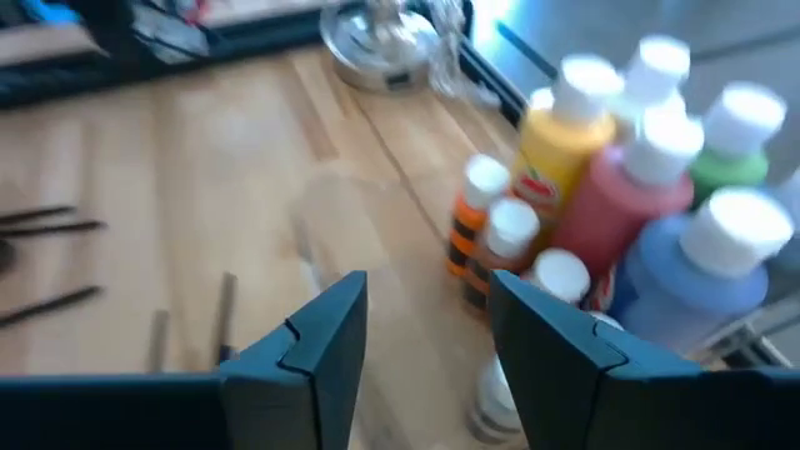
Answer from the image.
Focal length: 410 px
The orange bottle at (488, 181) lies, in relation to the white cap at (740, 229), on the left side of it in the image.
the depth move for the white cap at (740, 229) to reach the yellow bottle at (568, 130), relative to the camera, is farther
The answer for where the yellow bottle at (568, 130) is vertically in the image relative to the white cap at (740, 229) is up.
